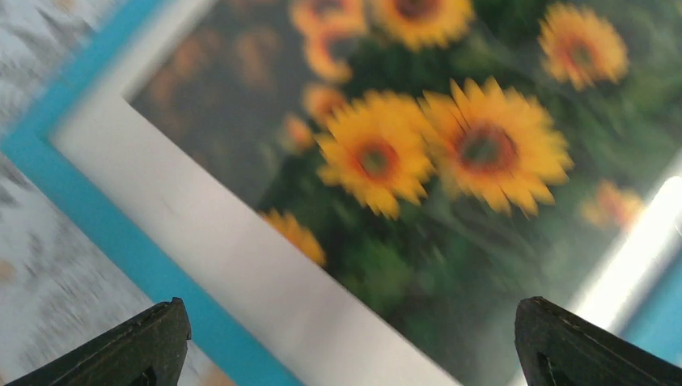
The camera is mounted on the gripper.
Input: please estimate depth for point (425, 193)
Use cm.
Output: 17.7 cm
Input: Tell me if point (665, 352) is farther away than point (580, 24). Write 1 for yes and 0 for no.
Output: 0
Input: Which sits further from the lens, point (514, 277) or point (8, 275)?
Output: point (8, 275)
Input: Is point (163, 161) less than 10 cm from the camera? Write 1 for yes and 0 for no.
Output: 0
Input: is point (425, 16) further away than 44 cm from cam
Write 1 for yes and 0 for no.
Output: 0
